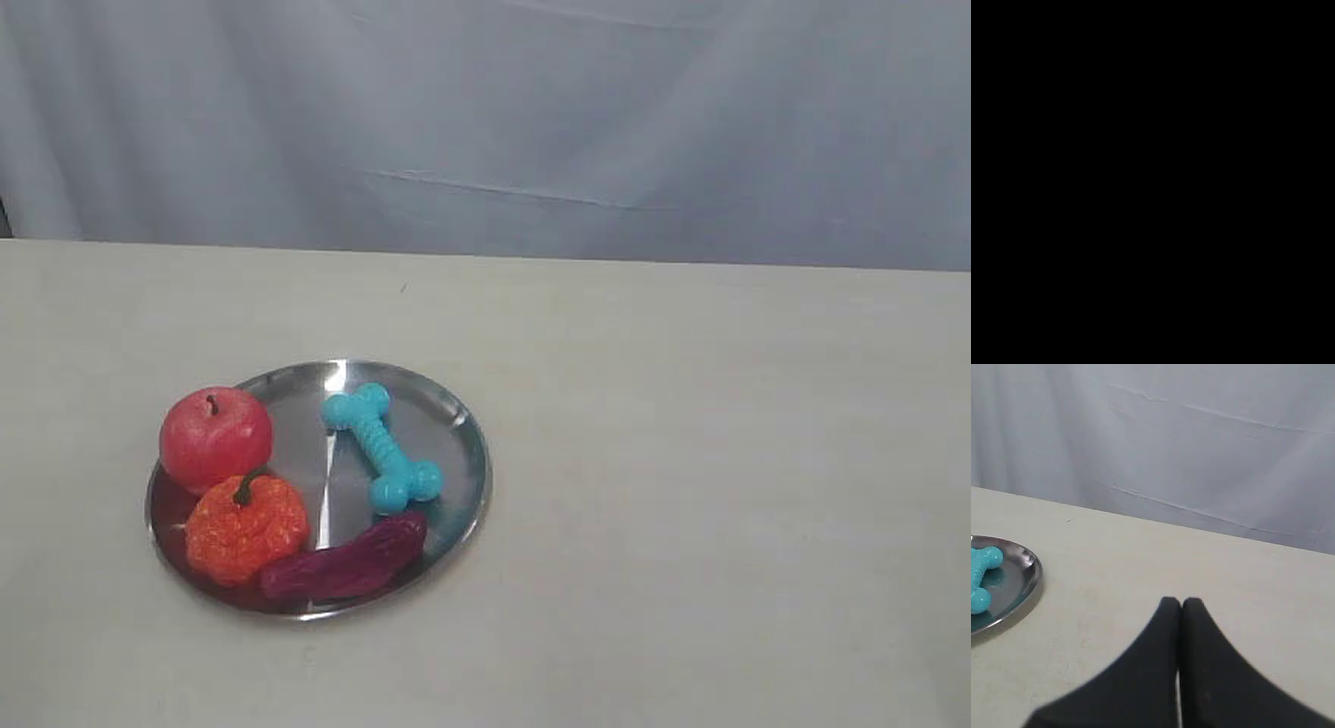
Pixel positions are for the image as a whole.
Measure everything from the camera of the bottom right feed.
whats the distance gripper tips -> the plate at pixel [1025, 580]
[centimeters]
43.3 cm in a straight line.
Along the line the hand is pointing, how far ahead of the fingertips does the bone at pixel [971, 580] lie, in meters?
That'd be 0.317 m.
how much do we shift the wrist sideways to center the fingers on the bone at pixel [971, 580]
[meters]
That's 0.246 m to the left.
